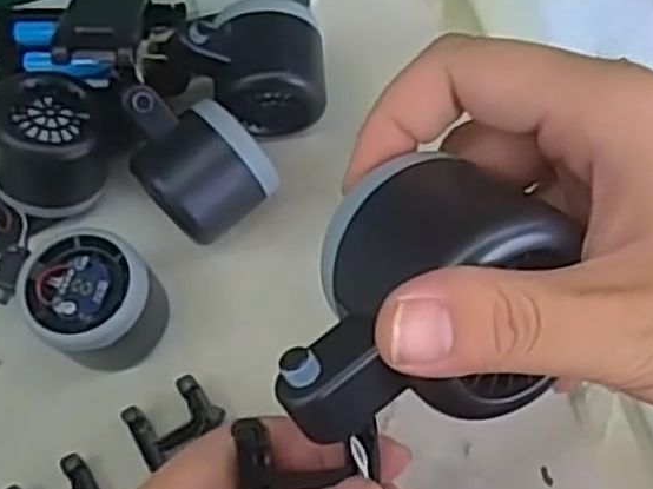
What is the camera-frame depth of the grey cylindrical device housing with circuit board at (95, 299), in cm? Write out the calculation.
Edges: (21, 298), (167, 299)
True span parallel to the image plane: about 7.1 cm
Span in the image = sqrt((167 - 21)^2 + (299 - 298)^2) = 146 px
Focal length: about 870 px
Depth = focal length * true span / span in the image = 870 * 7.1 / 146 = 42.3 cm
